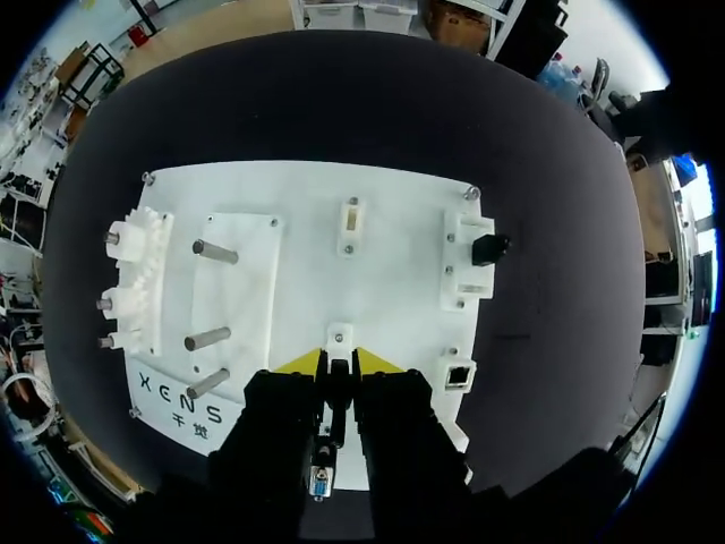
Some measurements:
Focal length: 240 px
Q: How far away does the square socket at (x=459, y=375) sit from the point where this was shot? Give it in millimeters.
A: Roughly 126 millimeters.
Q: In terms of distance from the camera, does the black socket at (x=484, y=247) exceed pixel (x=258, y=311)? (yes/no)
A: No.
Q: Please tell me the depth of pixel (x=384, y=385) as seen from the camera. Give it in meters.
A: It's about 0.077 meters away.
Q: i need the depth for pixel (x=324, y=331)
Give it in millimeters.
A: Roughly 147 millimeters.
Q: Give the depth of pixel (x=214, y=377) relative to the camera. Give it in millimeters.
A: Roughly 120 millimeters.
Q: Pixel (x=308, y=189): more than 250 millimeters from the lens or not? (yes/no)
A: No.
